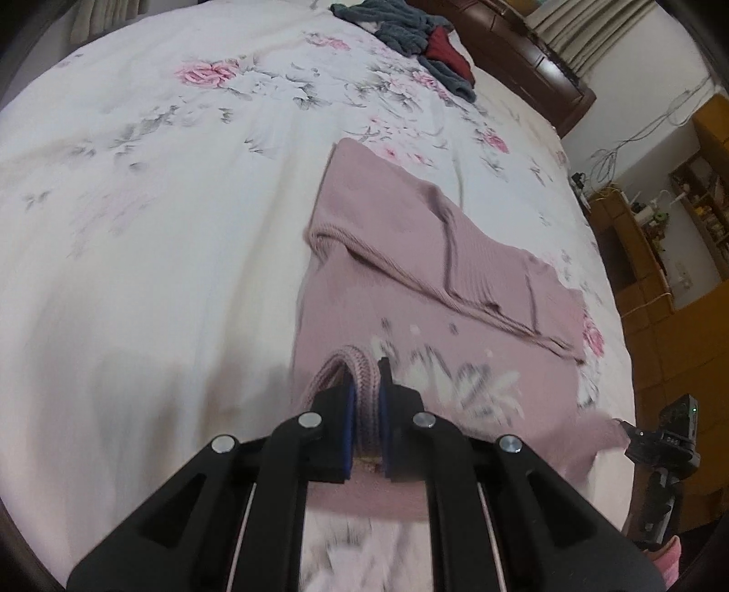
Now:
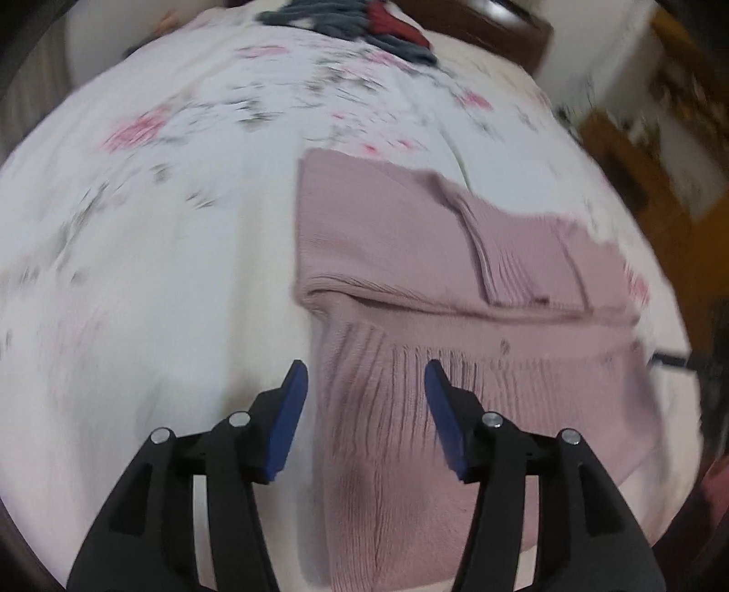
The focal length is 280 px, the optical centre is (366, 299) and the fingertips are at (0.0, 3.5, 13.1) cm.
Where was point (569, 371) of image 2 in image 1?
[505, 372]
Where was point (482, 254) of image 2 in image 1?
[454, 256]
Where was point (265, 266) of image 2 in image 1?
[289, 207]
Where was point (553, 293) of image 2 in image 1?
[505, 306]
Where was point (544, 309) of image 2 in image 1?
[494, 315]
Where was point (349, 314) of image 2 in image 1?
[341, 260]
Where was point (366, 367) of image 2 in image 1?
[342, 301]
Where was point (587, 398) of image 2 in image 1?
[519, 402]
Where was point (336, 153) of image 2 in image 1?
[364, 147]
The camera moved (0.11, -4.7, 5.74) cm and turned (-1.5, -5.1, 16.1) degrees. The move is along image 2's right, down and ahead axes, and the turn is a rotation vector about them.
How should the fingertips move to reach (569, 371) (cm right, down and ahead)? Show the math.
Same point in image 1: (505, 372)
Lens distortion: too large to triangulate
Depth by eye ≈ 22.2 cm
Right of the camera ≈ 20.7 cm
Down from the camera ≈ 7.3 cm
From the fingertips = (right, down, depth) - fingertips = (20.7, 7.3, 22.2) - (0.0, 3.5, 13.1) = (20.7, 3.8, 9.1) cm
Is that point where the fingertips would close? no
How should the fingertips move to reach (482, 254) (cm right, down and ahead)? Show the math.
Same point in image 1: (454, 256)
Lens distortion: small
With the camera's turn undone = (454, 256) rotated by (1.5, 5.1, -16.1) degrees = (465, 220)
Shift in y = 220 - 254 = -34 px
Pixels from centre = 220 - 299 = -79 px
Depth = (focal length · move down - pixels from centre · move ahead) / shift = (280 · (-4.7) - (-79) · 5.74) / (-34) = (-1316 - (-453.46)) / (-34) = -862.54 / (-34) = 25.4 cm
Right of the camera ≈ 11.4 cm
Down from the camera ≈ -4.4 cm
From the fingertips = (right, down, depth) - fingertips = (11.4, -4.4, 25.4) - (0.0, 3.5, 13.1) = (11.4, -7.9, 12.3) cm
Is that point where the fingertips would close? no
